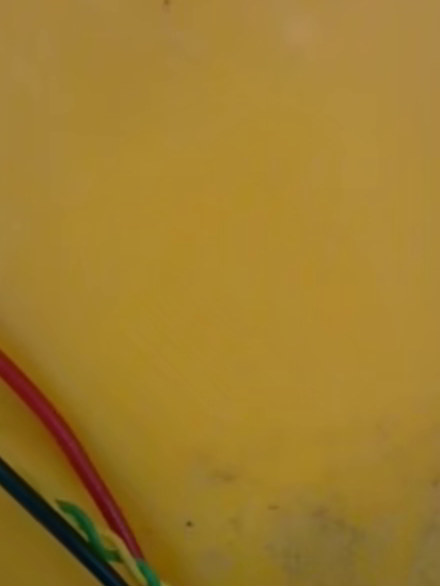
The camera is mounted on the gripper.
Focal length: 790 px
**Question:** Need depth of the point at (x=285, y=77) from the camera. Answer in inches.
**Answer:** From the look of it, the point at (x=285, y=77) is 2.9 inches from the camera.

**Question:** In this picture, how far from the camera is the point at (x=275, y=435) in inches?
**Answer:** The camera is separated from the point at (x=275, y=435) by 3.2 inches.

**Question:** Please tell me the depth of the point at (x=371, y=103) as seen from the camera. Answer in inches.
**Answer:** In this image, the depth of the point at (x=371, y=103) is roughly 2.9 inches.

